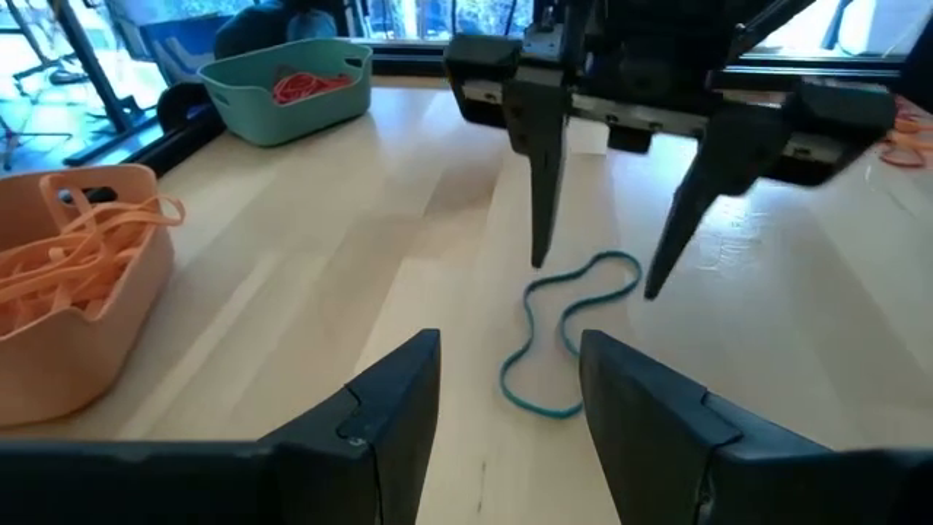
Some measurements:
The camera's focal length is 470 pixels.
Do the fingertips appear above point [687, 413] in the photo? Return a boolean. True
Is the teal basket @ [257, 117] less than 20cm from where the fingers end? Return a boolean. False
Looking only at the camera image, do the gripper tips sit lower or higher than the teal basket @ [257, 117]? Lower
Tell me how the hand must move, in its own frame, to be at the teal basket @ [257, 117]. Left by 19.7cm / up by 3.9cm / forward by 33.1cm
